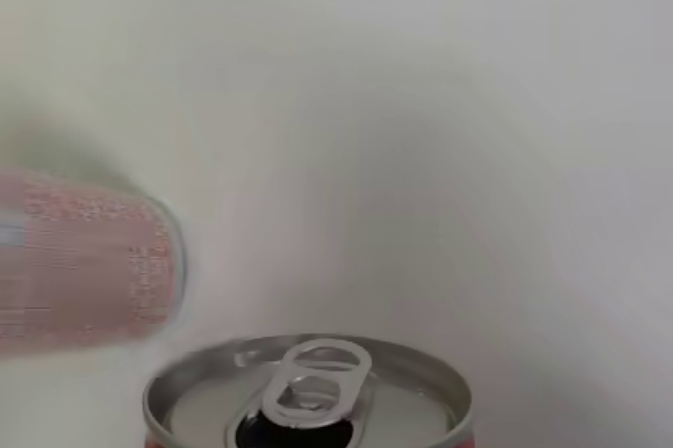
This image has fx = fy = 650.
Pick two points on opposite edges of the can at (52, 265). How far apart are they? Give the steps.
Real size ~ 4.5 cm
Endpoints: (52, 177), (52, 349)
Size in pixels = 349 - 177 = 172 px
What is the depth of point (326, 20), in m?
0.199
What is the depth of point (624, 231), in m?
0.166
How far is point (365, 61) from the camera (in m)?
0.194
